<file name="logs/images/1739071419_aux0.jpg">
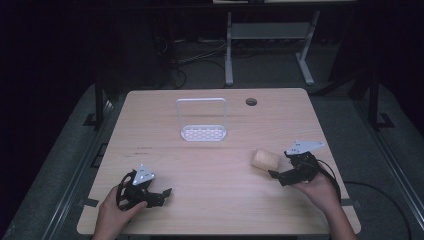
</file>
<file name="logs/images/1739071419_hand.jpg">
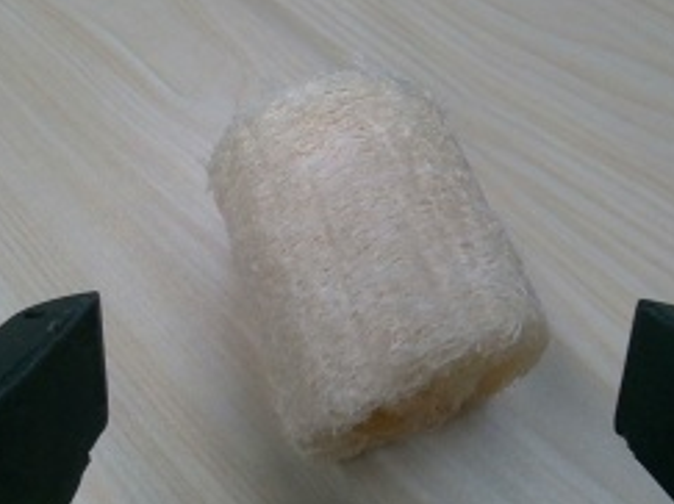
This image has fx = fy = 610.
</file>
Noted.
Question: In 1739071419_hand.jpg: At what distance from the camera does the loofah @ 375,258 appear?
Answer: ~0.115 m

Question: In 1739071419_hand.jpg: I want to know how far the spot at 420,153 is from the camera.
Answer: ~0.131 m

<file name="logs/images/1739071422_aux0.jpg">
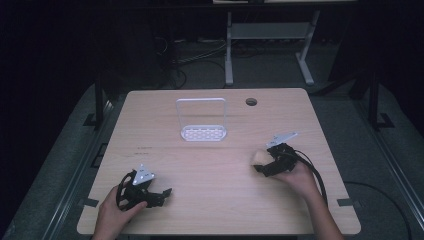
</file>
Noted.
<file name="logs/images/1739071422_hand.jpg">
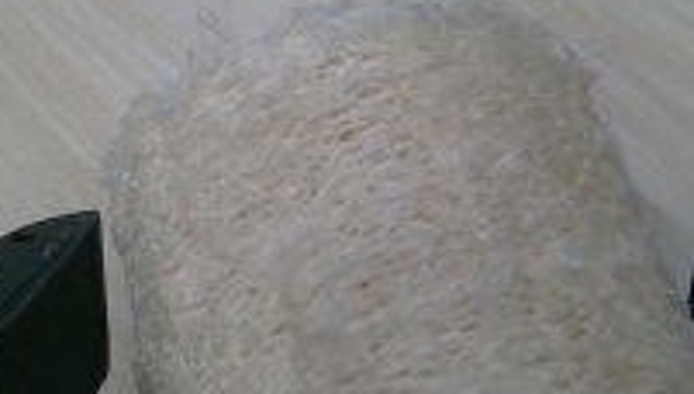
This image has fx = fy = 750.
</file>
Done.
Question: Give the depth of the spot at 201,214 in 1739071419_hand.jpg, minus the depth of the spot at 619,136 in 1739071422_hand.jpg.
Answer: 0.046 m

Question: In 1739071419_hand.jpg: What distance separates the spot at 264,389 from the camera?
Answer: ~0.160 m

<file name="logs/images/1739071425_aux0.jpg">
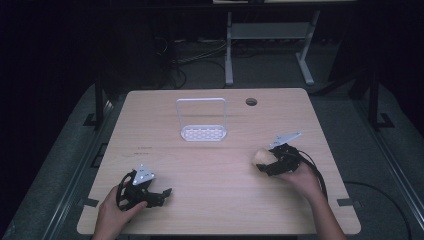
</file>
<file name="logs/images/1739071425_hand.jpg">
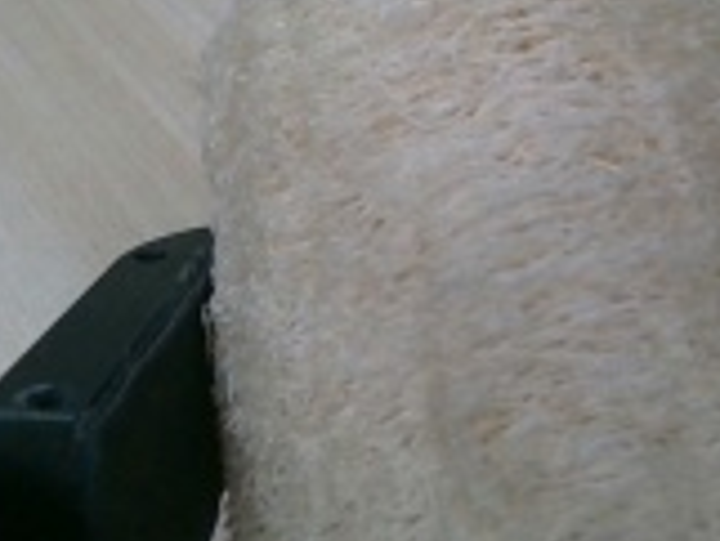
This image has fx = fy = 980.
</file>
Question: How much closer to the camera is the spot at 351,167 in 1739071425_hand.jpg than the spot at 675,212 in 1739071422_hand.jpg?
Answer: 0.061 m

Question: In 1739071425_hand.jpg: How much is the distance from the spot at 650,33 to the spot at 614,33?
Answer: ~0.003 m

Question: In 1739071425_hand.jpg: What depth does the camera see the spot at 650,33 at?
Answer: ~0.073 m

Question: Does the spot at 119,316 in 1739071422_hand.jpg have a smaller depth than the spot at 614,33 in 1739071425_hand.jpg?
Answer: No

